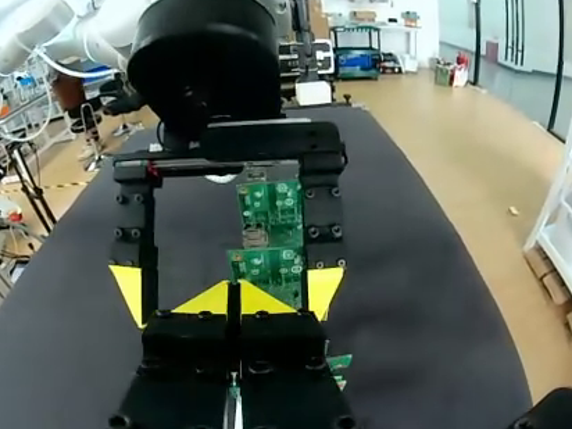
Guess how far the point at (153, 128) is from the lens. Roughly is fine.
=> 766 mm
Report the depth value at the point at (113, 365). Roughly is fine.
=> 249 mm
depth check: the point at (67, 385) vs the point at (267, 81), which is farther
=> the point at (67, 385)
